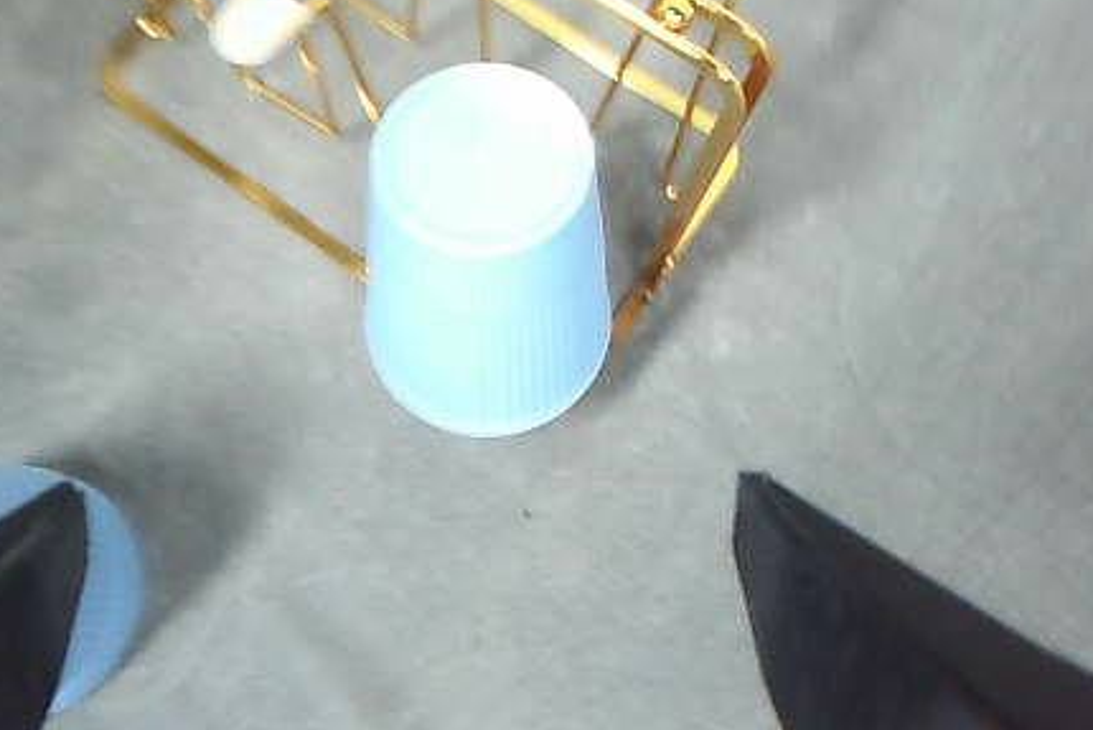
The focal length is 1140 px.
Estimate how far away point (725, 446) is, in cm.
40.4
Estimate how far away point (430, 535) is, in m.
0.403
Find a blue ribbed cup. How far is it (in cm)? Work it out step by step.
Position in the image: (486, 288)
Edges: (367, 250), (603, 250)
Apparent size = 603 - 367 = 236 px
Real size ≈ 6.3 cm
Depth = focal length * real size / apparent size = 1140 * 6.3 / 236 = 30.4 cm
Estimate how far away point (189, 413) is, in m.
0.422
